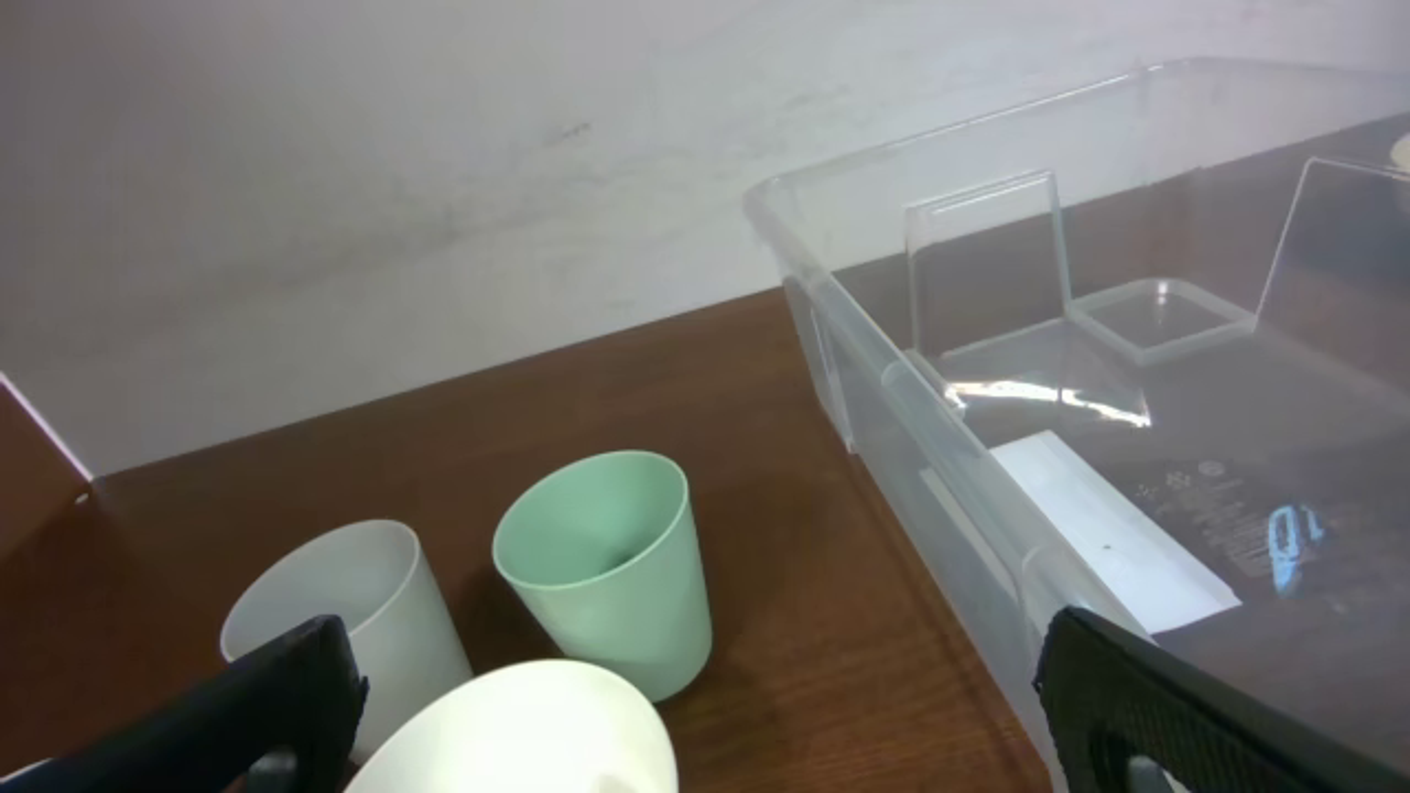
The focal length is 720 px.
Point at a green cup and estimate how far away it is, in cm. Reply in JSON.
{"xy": [595, 536], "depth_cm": 31.7}
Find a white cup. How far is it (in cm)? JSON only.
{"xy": [355, 573], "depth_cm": 31.5}
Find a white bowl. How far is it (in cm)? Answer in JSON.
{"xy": [545, 728], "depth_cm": 26.7}
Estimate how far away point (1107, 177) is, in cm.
41.3
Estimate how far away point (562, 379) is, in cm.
58.2
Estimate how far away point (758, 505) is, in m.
0.39
